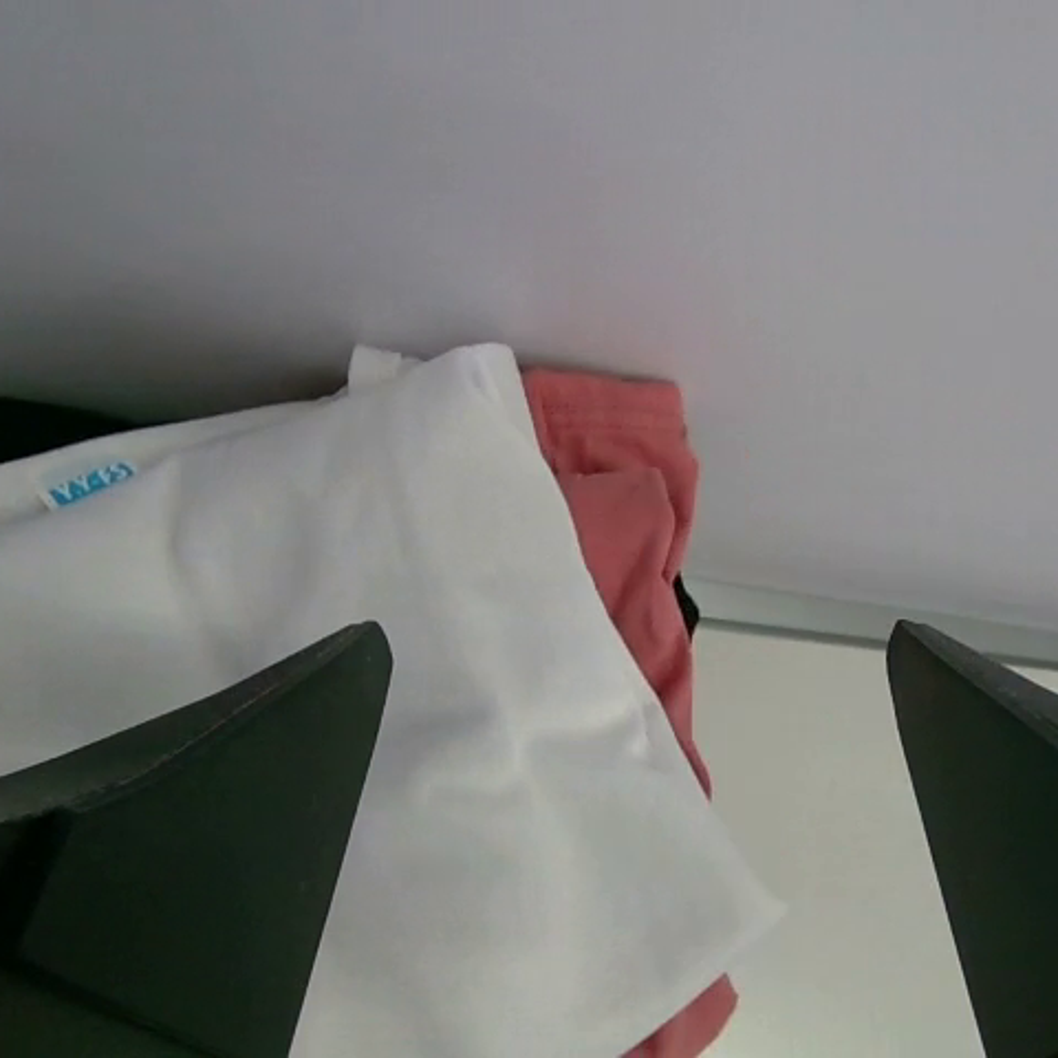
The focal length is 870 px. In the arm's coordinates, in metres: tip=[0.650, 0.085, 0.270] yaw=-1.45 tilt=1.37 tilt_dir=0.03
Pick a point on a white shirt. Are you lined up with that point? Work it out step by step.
White shirt: at (463, 684)
Where the gripper would land if it went straight down: (502, 745)
Gap right in the image ≈ -0.011 m
Gap up in the image ≈ 0.014 m
Image right, in the arm's axes = (cos(yaw), sin(yaw)) = (cos(-1.45), sin(-1.45)) = (0.121, -0.993)
Image up, in the arm's axes = (-sin(yaw), cos(yaw)) = (0.993, 0.121)
Move = gap right × image right + gap up × image up = -0.011 × (0.121, -0.993) + 0.014 × (0.993, 0.121) = (0.013, 0.013) m
Goal = tip + move = (0.650, 0.085) + (0.013, 0.013) = (0.663, 0.098) m
Length of the move = √(0.013² + 0.013²) = 0.018 m
Lined up (within 0.02 m)? 0.018 < 0.02, so yes
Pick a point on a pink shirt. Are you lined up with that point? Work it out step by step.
Pink shirt: at (629, 508)
Where the gripper would land if it went straight down: (502, 745)
Gap right in the image ≈ 0.037 m
Gap up in the image ≈ 0.081 m
Image right, in the arm's axes = (cos(yaw), sin(yaw)) = (cos(-1.45), sin(-1.45)) = (0.121, -0.993)
Image up, in the arm's axes = (-sin(yaw), cos(yaw)) = (0.993, 0.121)
Move = gap right × image right + gap up × image up = 0.037 × (0.121, -0.993) + 0.081 × (0.993, 0.121) = (0.085, -0.027) m
Goal = tip + move = (0.650, 0.085) + (0.085, -0.027) = (0.735, 0.058) m
Length of the move = √(0.085² + (-0.027)²) = 0.089 m
Lined up (within 0.02 m)? 0.089 ≥ 0.02, so no
